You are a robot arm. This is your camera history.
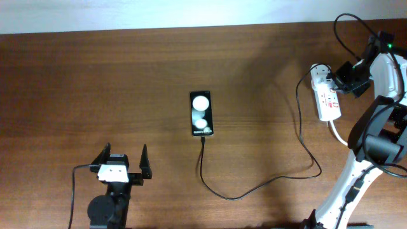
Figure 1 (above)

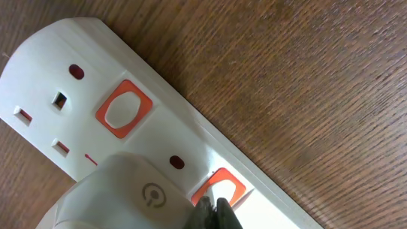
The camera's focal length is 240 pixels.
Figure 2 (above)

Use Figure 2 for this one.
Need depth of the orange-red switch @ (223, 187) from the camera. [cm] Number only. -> 10.6
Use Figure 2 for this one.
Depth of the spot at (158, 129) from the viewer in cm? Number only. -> 10.4
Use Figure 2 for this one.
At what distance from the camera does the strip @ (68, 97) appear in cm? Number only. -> 11.0
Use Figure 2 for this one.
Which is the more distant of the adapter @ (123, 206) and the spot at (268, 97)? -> spot at (268, 97)
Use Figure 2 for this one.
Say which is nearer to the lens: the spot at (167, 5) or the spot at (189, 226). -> spot at (189, 226)
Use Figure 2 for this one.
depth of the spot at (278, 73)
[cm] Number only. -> 10.8
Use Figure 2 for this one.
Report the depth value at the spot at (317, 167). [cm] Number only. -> 11.8
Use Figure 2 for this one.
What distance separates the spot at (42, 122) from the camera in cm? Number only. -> 11.8
